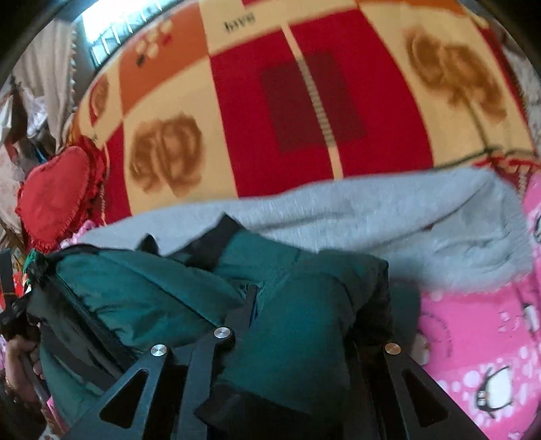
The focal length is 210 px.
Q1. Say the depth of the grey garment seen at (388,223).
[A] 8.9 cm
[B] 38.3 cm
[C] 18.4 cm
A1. [C] 18.4 cm

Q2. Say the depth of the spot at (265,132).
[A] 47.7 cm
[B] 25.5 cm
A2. [B] 25.5 cm

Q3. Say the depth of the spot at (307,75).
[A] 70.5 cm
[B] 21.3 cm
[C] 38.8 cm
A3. [B] 21.3 cm

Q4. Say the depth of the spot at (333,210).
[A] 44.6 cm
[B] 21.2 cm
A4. [B] 21.2 cm

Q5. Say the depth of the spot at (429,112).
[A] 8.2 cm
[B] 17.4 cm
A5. [B] 17.4 cm

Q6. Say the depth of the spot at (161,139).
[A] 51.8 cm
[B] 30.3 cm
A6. [B] 30.3 cm

